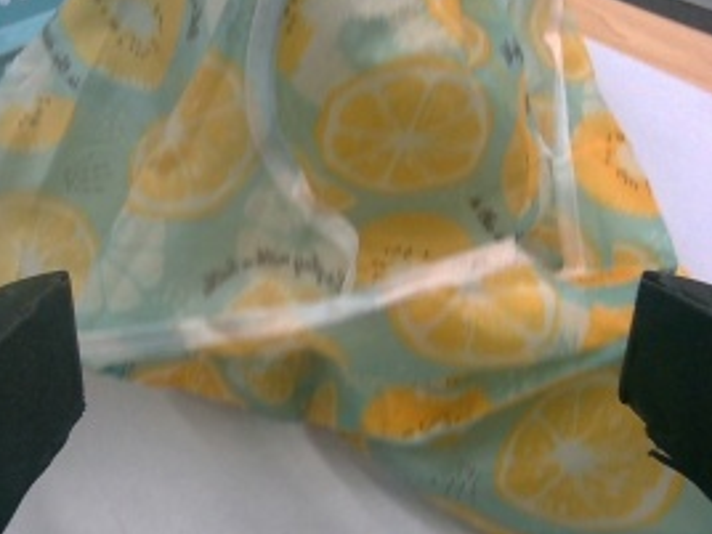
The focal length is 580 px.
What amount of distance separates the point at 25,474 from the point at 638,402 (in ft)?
0.30

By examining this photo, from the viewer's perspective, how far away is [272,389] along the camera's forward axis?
21.3cm

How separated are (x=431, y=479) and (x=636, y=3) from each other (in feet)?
5.74

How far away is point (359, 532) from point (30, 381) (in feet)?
0.52

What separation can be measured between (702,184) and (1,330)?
0.33 metres

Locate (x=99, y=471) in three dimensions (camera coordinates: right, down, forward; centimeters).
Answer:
(-9.9, 7.9, 21.4)

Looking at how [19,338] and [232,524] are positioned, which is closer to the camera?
[19,338]

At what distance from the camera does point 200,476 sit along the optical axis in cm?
21.3

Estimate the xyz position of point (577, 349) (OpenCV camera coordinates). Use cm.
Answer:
(6.1, 2.3, 16.8)

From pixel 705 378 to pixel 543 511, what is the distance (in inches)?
4.53

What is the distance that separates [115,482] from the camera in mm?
212

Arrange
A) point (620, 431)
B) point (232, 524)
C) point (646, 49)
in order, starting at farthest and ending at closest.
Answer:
point (646, 49)
point (232, 524)
point (620, 431)

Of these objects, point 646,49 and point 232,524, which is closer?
point 232,524

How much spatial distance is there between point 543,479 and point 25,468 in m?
0.15

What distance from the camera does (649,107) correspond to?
349 mm

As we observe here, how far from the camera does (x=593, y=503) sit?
176 mm

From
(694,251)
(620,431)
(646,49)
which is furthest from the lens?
(646,49)

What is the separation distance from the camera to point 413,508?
208 millimetres

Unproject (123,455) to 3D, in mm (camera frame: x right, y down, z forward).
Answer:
(-91, 74, 218)

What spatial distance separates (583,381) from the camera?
0.565 ft

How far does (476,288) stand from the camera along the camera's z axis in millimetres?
169

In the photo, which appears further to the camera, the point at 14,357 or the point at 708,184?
the point at 708,184

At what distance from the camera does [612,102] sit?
0.35 metres
